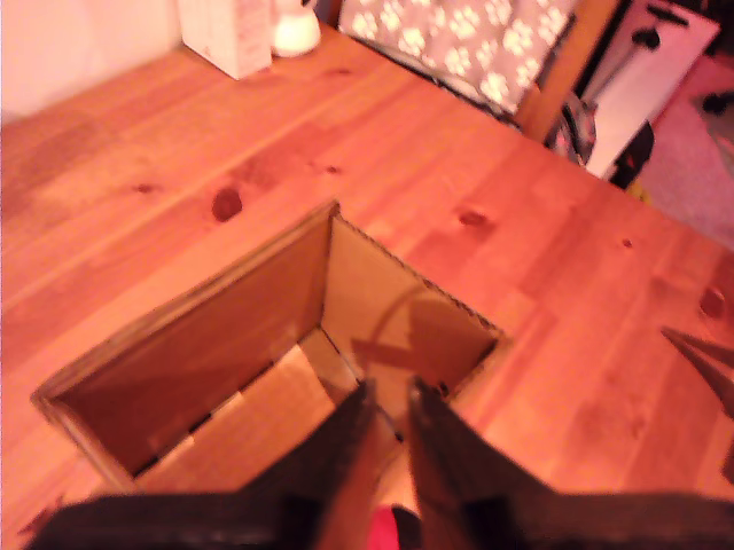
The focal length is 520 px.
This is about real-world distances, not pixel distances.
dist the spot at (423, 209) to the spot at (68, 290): 312 mm
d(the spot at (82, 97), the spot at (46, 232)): 178 mm
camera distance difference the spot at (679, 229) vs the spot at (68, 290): 136 mm
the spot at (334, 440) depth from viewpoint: 94 mm
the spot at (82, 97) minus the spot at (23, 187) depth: 76 mm
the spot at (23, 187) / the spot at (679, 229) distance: 626 mm
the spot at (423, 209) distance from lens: 503 mm
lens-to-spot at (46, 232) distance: 427 mm
